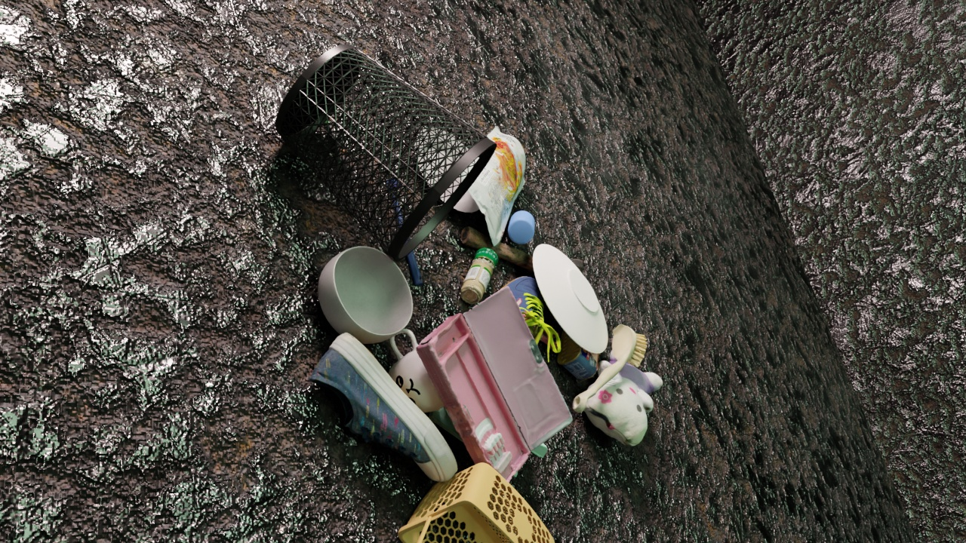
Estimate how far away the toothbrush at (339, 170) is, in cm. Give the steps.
Edge pixels: (326, 122), (352, 215)
Actual span across the view ≈ 14.7 cm
Span in pixels = sqrt((352 - 326)^2 + (215 - 122)^2) = 97 px
Focal length ≈ 690 px
Distance = focal length * actual span / span in pixels = 690 * 14.7 / 97 = 104.6 cm
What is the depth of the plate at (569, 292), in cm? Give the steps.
Edge pixels: (537, 245), (603, 351)
Actual span across the view ≈ 23.1 cm
Span in pixels = sqrt((603 - 537)^2 + (351 - 245)^2) = 125 px
Distance = focal length * actual span / span in pixels = 690 * 23.1 / 125 = 127.5 cm
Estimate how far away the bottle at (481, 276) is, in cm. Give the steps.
Edge pixels: (490, 248), (467, 303)
Actual span across the view ≈ 10.1 cm
Span in pixels = sqrt((490 - 467)^2 + (303 - 248)^2) = 60 px
Distance = focal length * actual span / span in pixels = 690 * 10.1 / 60 = 116.2 cm
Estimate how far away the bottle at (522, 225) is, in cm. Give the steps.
Edge pixels: (521, 210), (521, 244)
Actual span across the view ≈ 6.5 cm
Span in pixels = 244 - 210 = 34 px
Distance = focal length * actual span / span in pixels = 690 * 6.5 / 34 = 131.9 cm
